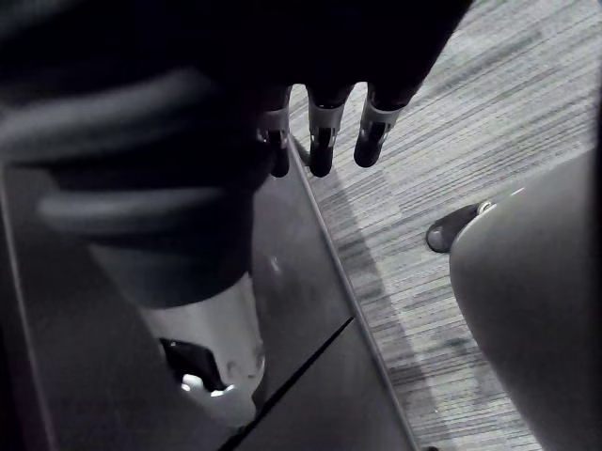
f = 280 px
What's the length of the vector from the point at [437, 283] to the point at [466, 150]? Give it in inches. Tell me briefly. Around 10.5 inches, point to point.
The point at [121, 283] is how far from the point at [26, 385]? Give it in inches. Tell me briefly. Close to 2.3 inches.
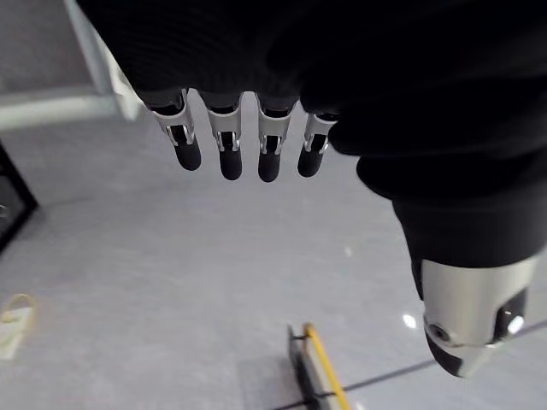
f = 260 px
What's the length of the vector from the point at [23, 46] to the point at [163, 305]? Give it in inches. Tell me briefly. Around 43.1 inches, point to point.
The point at [396, 377] is how far from the point at [197, 301]? Give it in inches. Tell me briefly. Close to 20.1 inches.
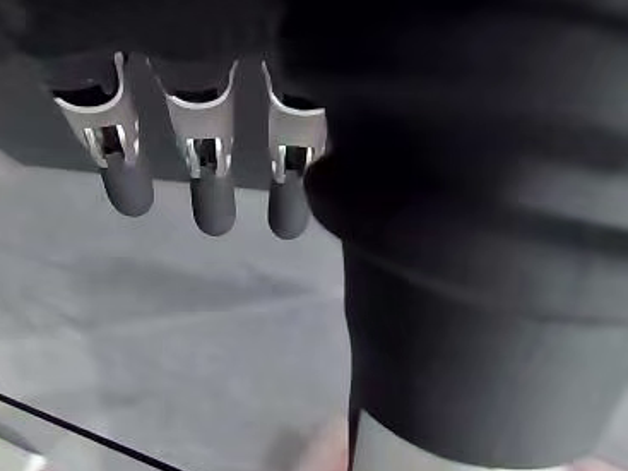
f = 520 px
What's the length of the vector from the point at [425, 405] to the point at [219, 153]? Give it in inches. Tell me briefly. Around 4.8 inches, point to point.
The point at [125, 72] is how far from the point at [437, 110]? Give it in inches. Tell me briefly. Close to 4.4 inches.
